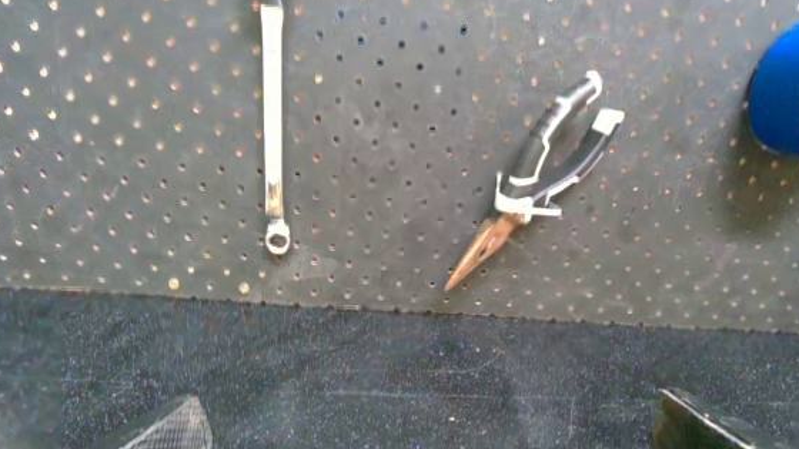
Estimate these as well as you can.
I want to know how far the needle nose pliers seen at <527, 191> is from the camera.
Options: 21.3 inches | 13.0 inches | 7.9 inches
13.0 inches

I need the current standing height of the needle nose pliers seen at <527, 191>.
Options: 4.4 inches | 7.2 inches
7.2 inches

